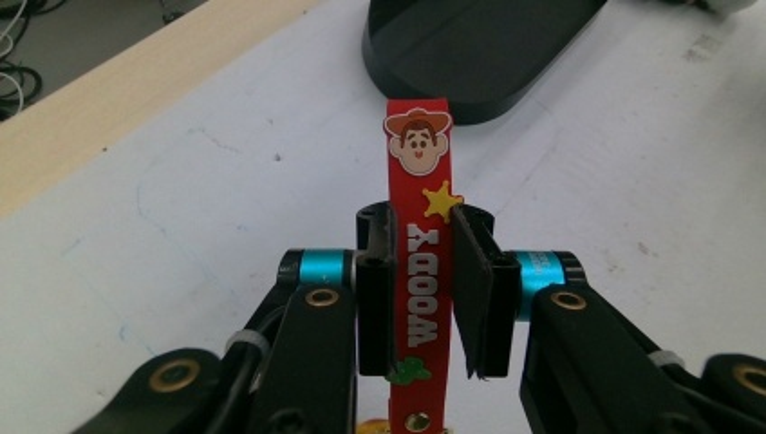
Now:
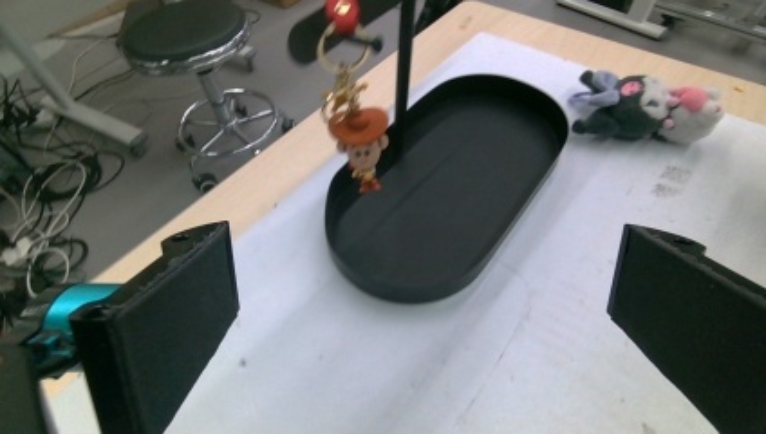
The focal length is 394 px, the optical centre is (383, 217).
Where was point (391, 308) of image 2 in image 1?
hidden
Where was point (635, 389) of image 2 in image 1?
[638, 217]
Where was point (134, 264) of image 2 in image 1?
[146, 55]
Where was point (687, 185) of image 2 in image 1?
[716, 54]
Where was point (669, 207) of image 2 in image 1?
[695, 72]
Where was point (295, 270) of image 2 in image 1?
[329, 79]
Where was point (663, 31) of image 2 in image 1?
out of view
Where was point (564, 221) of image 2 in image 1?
[597, 71]
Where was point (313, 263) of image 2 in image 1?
[347, 74]
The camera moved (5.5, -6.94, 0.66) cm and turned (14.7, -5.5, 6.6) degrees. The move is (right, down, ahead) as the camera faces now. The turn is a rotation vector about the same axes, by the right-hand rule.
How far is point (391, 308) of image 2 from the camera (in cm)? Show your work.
Same point in image 1: hidden, so can't triangulate
Depth by eye ≈ 31.3 cm
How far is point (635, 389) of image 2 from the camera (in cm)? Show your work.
Same point in image 1: (638, 217)
Lens distortion: small
Without the rotation = (638, 217) rotated by (-14.7, 5.5, -6.6) degrees = (707, 289)
Disparity in y = 289 - 389 = -100 px
Pixels from centre = 289 - 217 = 72 px
Depth = (focal length · move down - pixels from centre · move ahead) / disparity = (394 · (-6.94) - 72 · 0.66) / (-100) = (-2734.36 - 47.52) / (-100) = -2781.88 / (-100) = 27.8 cm
